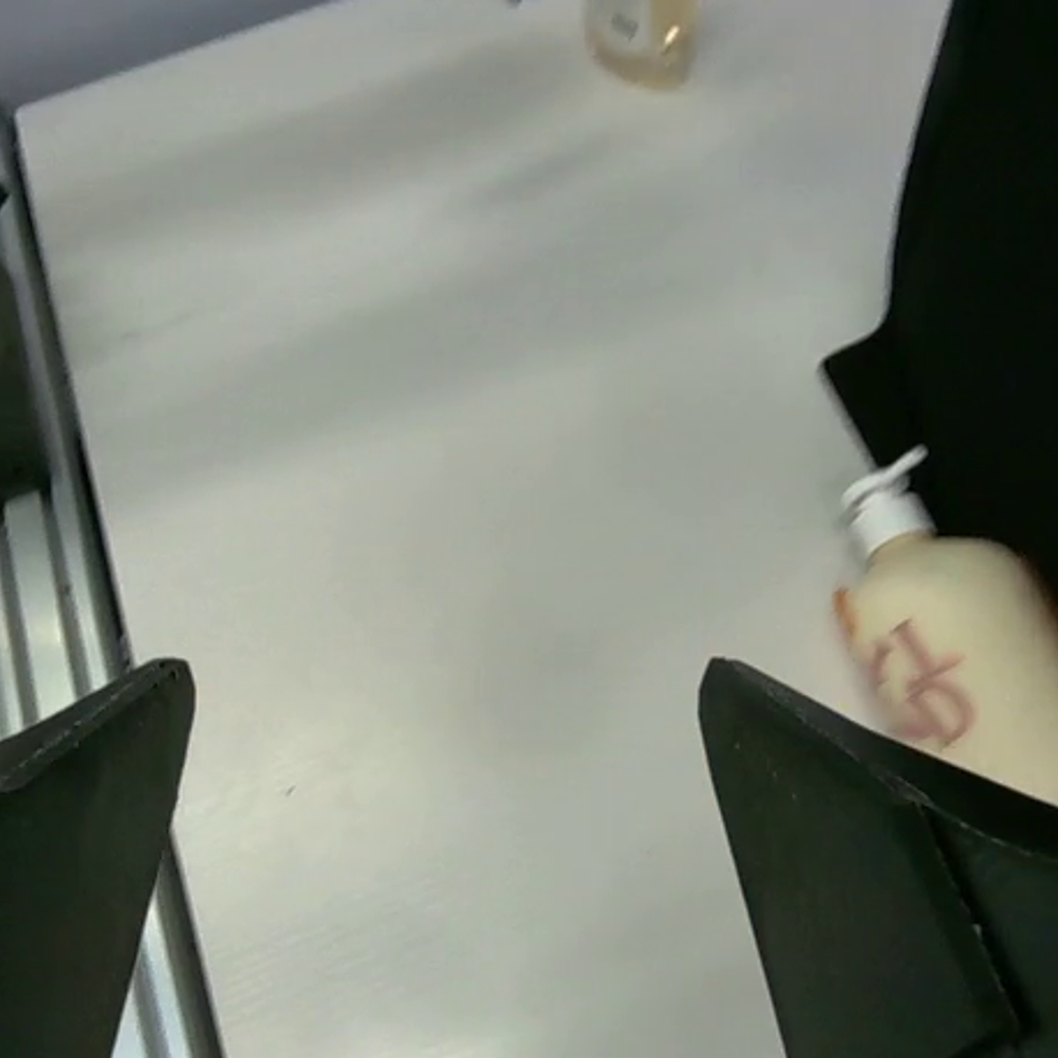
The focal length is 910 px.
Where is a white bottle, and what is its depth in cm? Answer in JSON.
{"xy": [959, 641], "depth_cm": 36.2}
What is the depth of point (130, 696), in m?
0.12
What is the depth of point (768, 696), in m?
0.12
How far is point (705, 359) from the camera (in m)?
0.53
